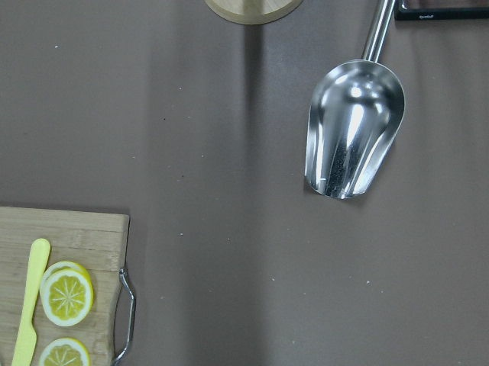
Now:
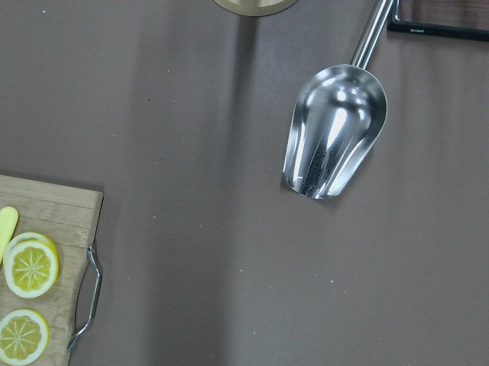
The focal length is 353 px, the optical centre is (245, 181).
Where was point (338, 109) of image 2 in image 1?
[354, 105]
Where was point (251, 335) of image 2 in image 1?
[291, 345]
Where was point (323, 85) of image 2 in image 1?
[336, 83]
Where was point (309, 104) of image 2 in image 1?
[323, 104]
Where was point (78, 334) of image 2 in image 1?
[118, 358]
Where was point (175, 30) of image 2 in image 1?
[182, 47]
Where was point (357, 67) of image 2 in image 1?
[369, 61]
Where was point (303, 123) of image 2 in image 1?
[320, 124]
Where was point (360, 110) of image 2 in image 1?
[377, 104]
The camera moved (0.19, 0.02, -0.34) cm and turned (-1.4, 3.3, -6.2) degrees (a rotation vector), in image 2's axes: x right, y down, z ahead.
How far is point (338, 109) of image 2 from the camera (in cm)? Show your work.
In image 1: (354, 105)
Lens distortion: small
Corrected for the turn = (354, 105) rotated by (1.4, -3.3, 6.2) degrees = (341, 108)
Shift in x = 341 - 338 = 3 px, too small to triangulate
Depth: about 39.3 cm
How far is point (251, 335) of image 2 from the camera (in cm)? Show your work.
In image 1: (291, 345)
Lens distortion: small
Corrected for the turn = (291, 345) rotated by (1.4, -3.3, 6.2) degrees = (253, 337)
Shift in x = 253 - 251 = 2 px, too small to triangulate
Depth: about 39.4 cm
